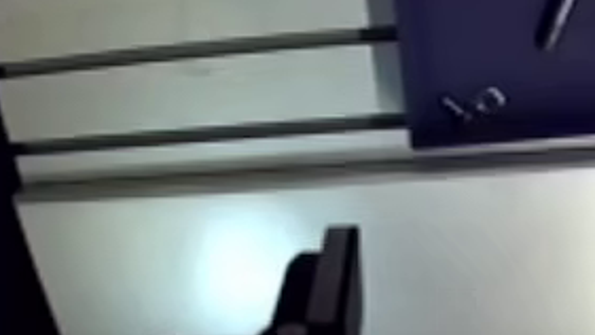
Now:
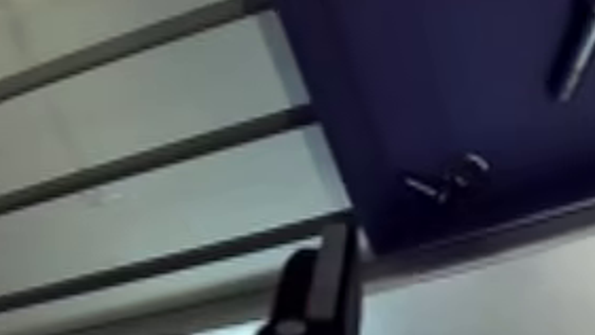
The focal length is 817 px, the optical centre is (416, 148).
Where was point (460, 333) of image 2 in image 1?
[452, 230]
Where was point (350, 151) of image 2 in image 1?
[410, 69]
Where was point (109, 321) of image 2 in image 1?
[166, 173]
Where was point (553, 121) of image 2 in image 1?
[557, 77]
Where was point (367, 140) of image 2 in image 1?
[422, 61]
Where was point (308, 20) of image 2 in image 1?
out of view
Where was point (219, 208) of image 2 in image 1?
[289, 94]
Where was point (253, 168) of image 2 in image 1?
[325, 67]
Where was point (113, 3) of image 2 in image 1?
out of view
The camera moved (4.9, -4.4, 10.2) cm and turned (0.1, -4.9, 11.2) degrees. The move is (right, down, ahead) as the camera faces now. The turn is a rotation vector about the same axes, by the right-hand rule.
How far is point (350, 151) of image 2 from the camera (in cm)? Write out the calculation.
Match in image 1: (410, 69)
Lens distortion: small
Corrected for the turn = (410, 69) rotated by (-0.1, 4.9, -11.2) degrees = (464, 66)
Shift in x = 464 - 350 = 114 px
Pixels from centre = 464 - 416 = 48 px
Depth = (focal length × move right - pixels from centre × move ahead) / shift = (817 × 4.9 - 48 × 10.2) / 114 = (4003.3 - 489.6) / 114 = 3513.7 / 114 = 30.8 cm
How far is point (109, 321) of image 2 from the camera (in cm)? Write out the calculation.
Match in image 1: (166, 173)
Lens distortion: too large to triangulate
Estimated depth ≈ 36.7 cm
